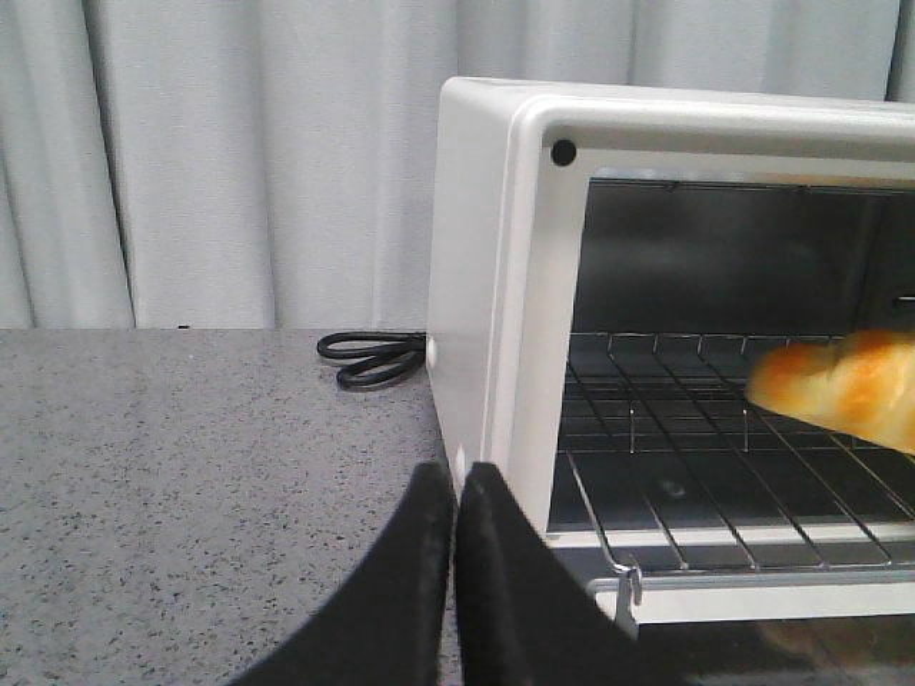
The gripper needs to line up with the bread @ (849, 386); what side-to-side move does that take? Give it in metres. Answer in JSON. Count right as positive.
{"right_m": 0.162}

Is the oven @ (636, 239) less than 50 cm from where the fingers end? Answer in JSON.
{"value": true}

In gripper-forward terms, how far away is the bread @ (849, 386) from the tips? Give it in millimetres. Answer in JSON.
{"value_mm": 162}

